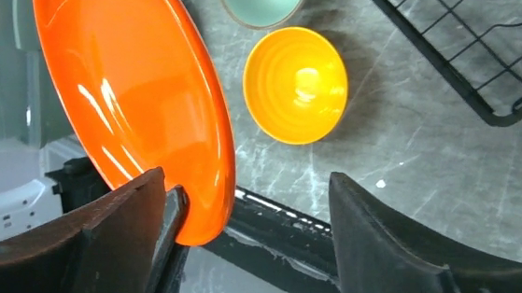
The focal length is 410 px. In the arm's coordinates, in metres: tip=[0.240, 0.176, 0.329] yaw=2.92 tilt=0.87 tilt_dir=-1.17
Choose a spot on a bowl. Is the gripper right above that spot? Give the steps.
Bowl: at (295, 86)
Going straight down, the gripper lands at: (438, 92)
Error right in the image ~ -0.149 m
Error up in the image ~ 0.000 m
Image right, in the arm's axes = (cos(yaw), sin(yaw)) = (cos(2.92), sin(2.92)) = (-0.976, 0.220)
Image up, in the arm's axes = (-sin(yaw), cos(yaw)) = (-0.220, -0.976)
Move = error right * image right + error up * image up = -0.149 * (-0.976, 0.220) + 0.000 * (-0.220, -0.976) = (0.145, -0.033) m
New position = tip + move = (0.240, 0.176) + (0.145, -0.033) = (0.385, 0.143) m
Length of the move = sqrt(0.145**2 + (-0.033)**2) = 0.149 m
Lined up (within 0.02 m)? 0.149 >= 0.02, so no
